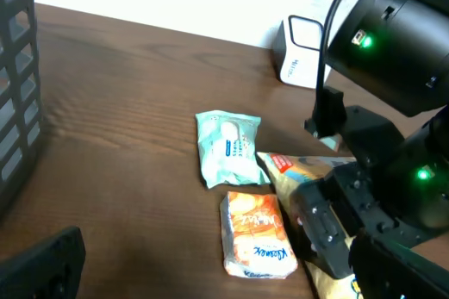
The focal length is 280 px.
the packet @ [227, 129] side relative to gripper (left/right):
Right
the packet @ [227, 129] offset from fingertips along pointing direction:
22 centimetres
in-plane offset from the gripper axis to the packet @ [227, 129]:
1 centimetre right, 5 centimetres down
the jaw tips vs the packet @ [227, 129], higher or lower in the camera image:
Lower
